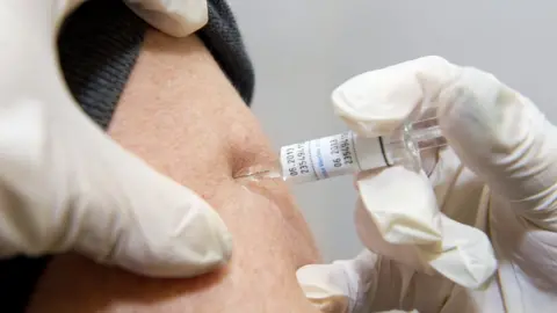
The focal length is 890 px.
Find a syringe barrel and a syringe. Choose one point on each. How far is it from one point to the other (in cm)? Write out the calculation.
Syringe barrel: at (331, 157), depth ≈ 21.7 cm
Syringe: at (352, 154), depth ≈ 21.6 cm
Difference in the image plane ≈ 0.5 cm
Depth difference = 21.7 - 21.6 = 0.1 cm
Straight-line distance = √(difference in the image plane² + depth difference²) = √(0.5² + 0.1²) = 0.5 cm
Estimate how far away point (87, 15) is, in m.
0.200
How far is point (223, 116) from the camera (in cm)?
21.1
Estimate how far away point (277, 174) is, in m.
0.225
